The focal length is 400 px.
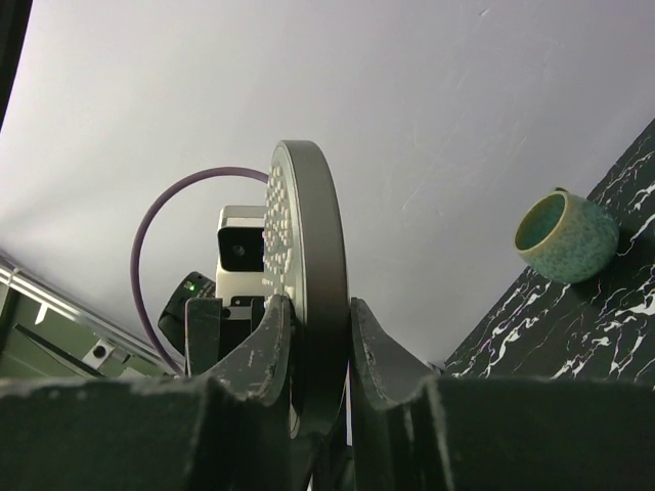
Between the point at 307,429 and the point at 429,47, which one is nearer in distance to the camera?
the point at 307,429

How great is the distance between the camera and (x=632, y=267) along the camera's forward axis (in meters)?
0.44

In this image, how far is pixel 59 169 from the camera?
0.75m

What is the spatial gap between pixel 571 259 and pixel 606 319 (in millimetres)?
75

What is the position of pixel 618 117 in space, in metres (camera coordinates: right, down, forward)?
(0.425, -0.197, 0.586)

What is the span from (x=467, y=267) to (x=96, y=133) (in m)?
0.70

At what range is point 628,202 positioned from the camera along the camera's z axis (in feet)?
1.65

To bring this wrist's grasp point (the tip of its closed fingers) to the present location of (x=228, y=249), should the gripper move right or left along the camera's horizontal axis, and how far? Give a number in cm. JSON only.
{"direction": "left", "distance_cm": 6.4}

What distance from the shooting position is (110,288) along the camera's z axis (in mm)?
825

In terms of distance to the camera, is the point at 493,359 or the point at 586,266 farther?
the point at 493,359

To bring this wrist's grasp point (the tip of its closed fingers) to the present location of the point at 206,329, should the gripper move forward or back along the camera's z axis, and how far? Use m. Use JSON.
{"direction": "forward", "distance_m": 0.089}

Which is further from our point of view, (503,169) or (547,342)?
(503,169)

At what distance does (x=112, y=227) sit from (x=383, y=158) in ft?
1.76

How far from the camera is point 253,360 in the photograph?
3.36 inches

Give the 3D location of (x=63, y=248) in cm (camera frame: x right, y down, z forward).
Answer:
(-54.5, -0.4, 80.8)

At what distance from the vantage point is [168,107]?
0.68 m

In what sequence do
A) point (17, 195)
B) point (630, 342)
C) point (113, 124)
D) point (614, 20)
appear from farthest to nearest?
point (17, 195), point (113, 124), point (614, 20), point (630, 342)

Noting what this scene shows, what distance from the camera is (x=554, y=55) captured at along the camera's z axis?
57.3 centimetres

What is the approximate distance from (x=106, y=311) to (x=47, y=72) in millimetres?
468

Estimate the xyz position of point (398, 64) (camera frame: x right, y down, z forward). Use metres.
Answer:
(0.102, -0.281, 0.606)

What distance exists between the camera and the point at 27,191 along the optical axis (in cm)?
77.4

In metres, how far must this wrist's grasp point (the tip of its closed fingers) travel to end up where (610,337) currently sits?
0.41

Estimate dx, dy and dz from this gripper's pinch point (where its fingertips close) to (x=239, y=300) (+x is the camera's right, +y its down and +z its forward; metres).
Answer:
(-0.060, 0.014, 0.120)

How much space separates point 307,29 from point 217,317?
523mm

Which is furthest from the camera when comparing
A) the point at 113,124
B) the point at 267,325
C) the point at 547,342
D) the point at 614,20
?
the point at 113,124

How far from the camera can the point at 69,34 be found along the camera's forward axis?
655 mm

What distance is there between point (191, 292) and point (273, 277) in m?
0.17
